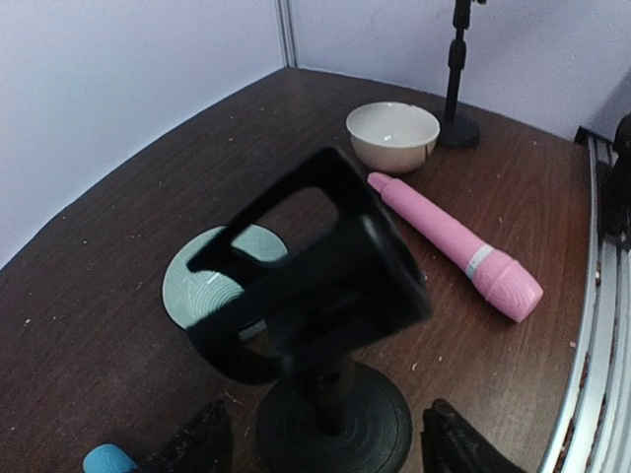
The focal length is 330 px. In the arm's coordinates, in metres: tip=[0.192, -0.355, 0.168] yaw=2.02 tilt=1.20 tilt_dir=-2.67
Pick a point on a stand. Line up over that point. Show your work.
Stand: at (336, 429)
Where the gripper would land: (341, 466)
Offset right in the image ≈ -0.002 m
Offset up in the image ≈ 0.024 m
Image right, in the arm's axes = (cos(yaw), sin(yaw)) = (cos(2.02), sin(2.02)) = (-0.434, 0.901)
Image up, in the arm's axes = (-sin(yaw), cos(yaw)) = (-0.901, -0.434)
Move = offset right × image right + offset up × image up = -0.002 × (-0.434, 0.901) + 0.024 × (-0.901, -0.434) = (-0.021, -0.012) m
Target = tip + move = (0.192, -0.355) + (-0.021, -0.012) = (0.171, -0.367) m
Length of the move = √((-0.021)² + (-0.012)²) = 0.024 m
Lined up to begin with (within 0.02 m)? 0.024 ≥ 0.02, so no
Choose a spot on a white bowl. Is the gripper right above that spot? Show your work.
White bowl: at (392, 135)
Where the gripper would land: (341, 466)
Offset right in the image ≈ 0.082 m
Offset up in the image ≈ 0.382 m
Image right, in the arm's axes = (cos(yaw), sin(yaw)) = (cos(2.02), sin(2.02)) = (-0.434, 0.901)
Image up, in the arm's axes = (-sin(yaw), cos(yaw)) = (-0.901, -0.434)
Move = offset right × image right + offset up × image up = 0.082 × (-0.434, 0.901) + 0.382 × (-0.901, -0.434) = (-0.380, -0.092) m
Target = tip + move = (0.192, -0.355) + (-0.380, -0.092) = (-0.188, -0.447) m
Length of the move = √((-0.380)² + (-0.092)²) = 0.391 m
Lined up (within 0.02 m)? 0.391 ≥ 0.02, so no
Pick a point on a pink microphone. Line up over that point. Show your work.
Pink microphone: at (498, 276)
Where the gripper would land: (341, 466)
Offset right in the image ≈ 0.138 m
Offset up in the image ≈ 0.134 m
Image right, in the arm's axes = (cos(yaw), sin(yaw)) = (cos(2.02), sin(2.02)) = (-0.434, 0.901)
Image up, in the arm's axes = (-sin(yaw), cos(yaw)) = (-0.901, -0.434)
Move = offset right × image right + offset up × image up = 0.138 × (-0.434, 0.901) + 0.134 × (-0.901, -0.434) = (-0.181, 0.066) m
Target = tip + move = (0.192, -0.355) + (-0.181, 0.066) = (0.011, -0.289) m
Length of the move = √((-0.181)² + 0.066²) = 0.193 m
Lined up to begin with (within 0.02 m)? 0.193 ≥ 0.02, so no
